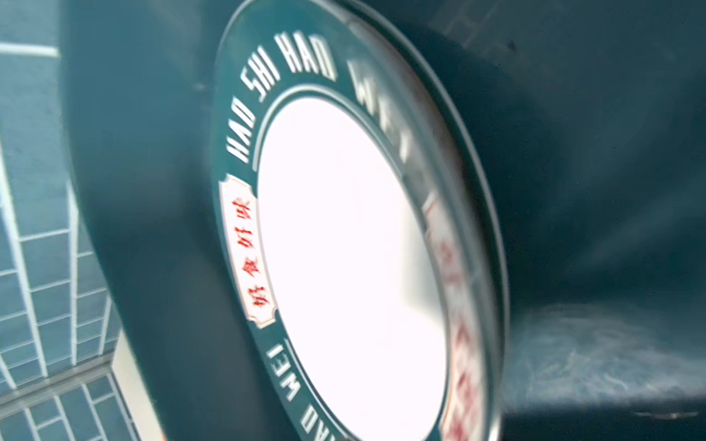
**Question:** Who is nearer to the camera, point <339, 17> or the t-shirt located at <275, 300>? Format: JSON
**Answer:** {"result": null}

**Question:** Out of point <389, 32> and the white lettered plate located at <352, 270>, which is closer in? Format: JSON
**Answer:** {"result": "point <389, 32>"}

